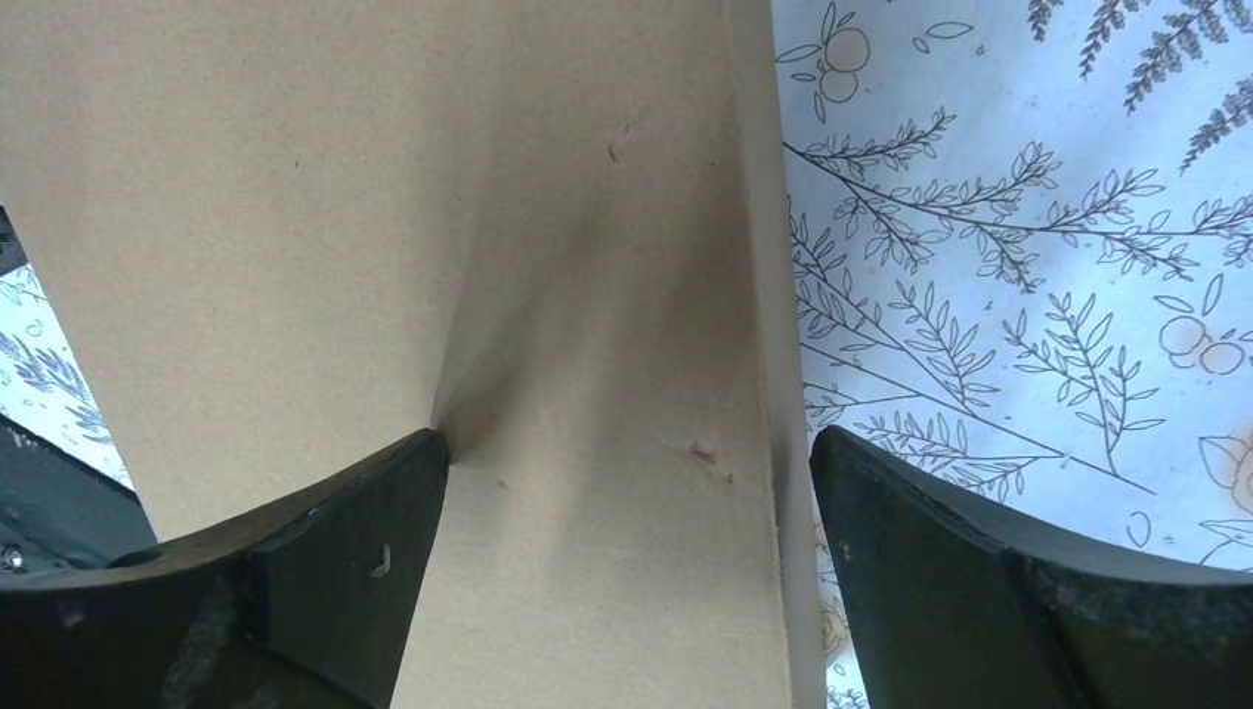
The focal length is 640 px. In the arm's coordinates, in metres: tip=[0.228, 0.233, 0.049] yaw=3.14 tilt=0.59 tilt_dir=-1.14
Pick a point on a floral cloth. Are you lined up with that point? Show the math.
Floral cloth: at (1005, 268)
Where the gripper would land: (629, 440)
Offset right in the image ≈ 0.084 m
Offset up in the image ≈ 0.035 m
Image right, in the arm's axes = (cos(yaw), sin(yaw)) = (cos(3.14), sin(3.14)) = (-1.000, 0.002)
Image up, in the arm's axes = (-sin(yaw), cos(yaw)) = (-0.002, -1.000)
Move = offset right · image right + offset up · image up = 0.084 · (-1.000, 0.002) + 0.035 · (-0.002, -1.000) = (-0.084, -0.035) m
Target = tip + move = (0.228, 0.233) + (-0.084, -0.035) = (0.144, 0.198) m
Distance to move = √((-0.084)² + (-0.035)²) = 0.091 m
Lined up (within 0.02 m)? 0.091 ≥ 0.02, so no
